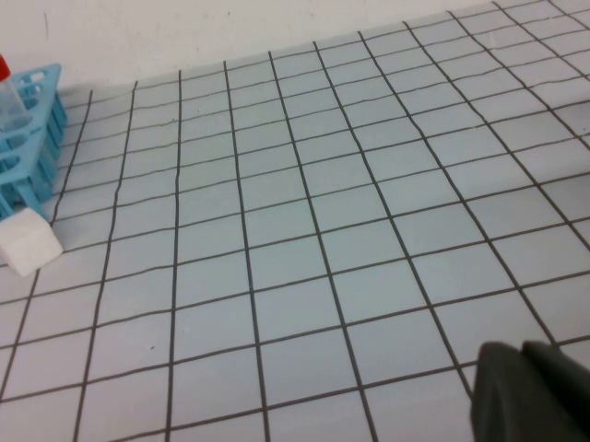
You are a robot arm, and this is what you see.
The vector from the white cube at column 29, row 244 to pixel column 563, row 331 has a length of 331 mm.
In the depth comparison of the white cube at column 29, row 244 and pixel column 456, row 295, the closer one is pixel column 456, row 295.
Of pixel column 128, row 192 and pixel column 488, row 279, the more distant from the viewpoint is pixel column 128, row 192.
Between pixel column 56, row 107 and pixel column 563, row 331, the more distant from the lens is pixel column 56, row 107.
Relative to the camera, pixel column 331, row 410 sits at a depth of 274 mm.
The estimated depth of pixel column 445, row 257 from the camera is 338 mm.
Straight-line distance, pixel column 331, row 410 to pixel column 445, row 257: 121 mm.
As the crow flies, pixel column 56, row 107 to pixel column 456, row 295 is 393 mm.
